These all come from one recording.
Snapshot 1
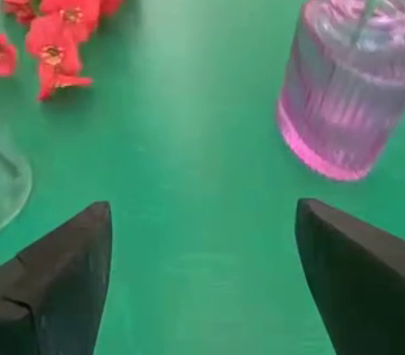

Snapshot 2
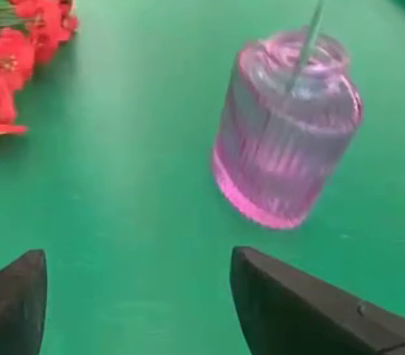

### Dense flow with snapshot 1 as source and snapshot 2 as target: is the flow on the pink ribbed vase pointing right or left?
left

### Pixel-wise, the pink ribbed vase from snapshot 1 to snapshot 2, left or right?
left

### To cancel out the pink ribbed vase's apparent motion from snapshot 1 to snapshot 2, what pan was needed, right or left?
left

